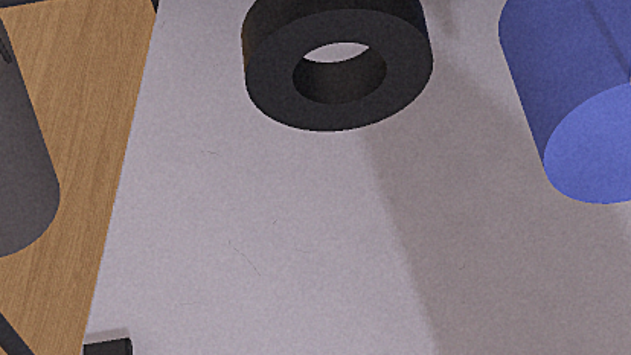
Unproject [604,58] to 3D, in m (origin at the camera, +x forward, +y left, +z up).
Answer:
(0.444, -0.114, 0.047)

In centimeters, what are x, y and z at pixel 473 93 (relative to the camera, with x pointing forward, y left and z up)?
(81.3, -11.4, 6.0)

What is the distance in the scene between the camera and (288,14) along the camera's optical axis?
1.172 feet

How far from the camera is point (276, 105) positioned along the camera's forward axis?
15.32 inches

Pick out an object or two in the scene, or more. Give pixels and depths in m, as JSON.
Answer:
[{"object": "mug", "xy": [589, 78], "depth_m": 0.442}]

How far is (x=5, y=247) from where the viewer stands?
438mm

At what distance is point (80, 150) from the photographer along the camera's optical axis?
6.591 feet

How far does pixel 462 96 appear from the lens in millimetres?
813

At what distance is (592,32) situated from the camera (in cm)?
45.5

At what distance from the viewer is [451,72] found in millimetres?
826

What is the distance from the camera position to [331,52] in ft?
2.793
